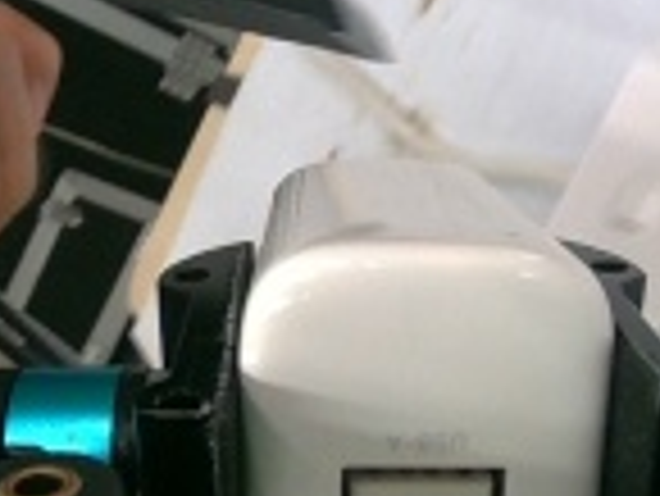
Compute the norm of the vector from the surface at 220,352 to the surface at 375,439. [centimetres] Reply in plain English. Straight line: 1.6 centimetres.
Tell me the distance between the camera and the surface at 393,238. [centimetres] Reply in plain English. Maybe 8.7 centimetres.
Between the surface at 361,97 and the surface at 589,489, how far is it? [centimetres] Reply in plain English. It comes to 36.0 centimetres.
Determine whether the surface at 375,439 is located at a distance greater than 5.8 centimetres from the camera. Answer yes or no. yes
